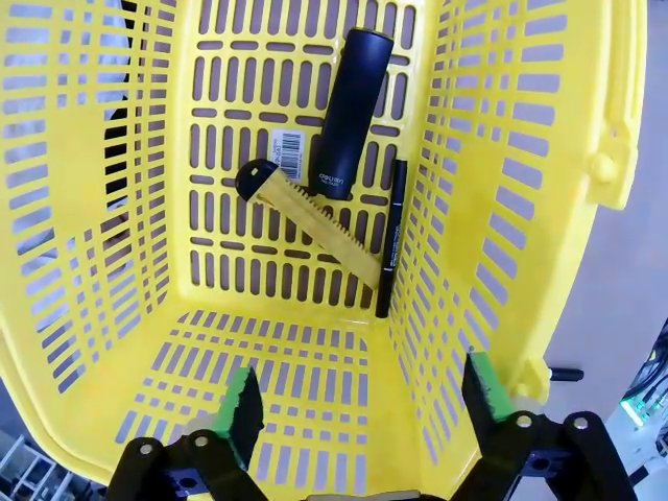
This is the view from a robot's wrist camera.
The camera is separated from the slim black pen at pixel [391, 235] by 11.4 inches.
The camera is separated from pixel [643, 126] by 9.9 inches.
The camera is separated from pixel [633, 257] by 12.1 inches.
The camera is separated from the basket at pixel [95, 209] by 7.9 inches.
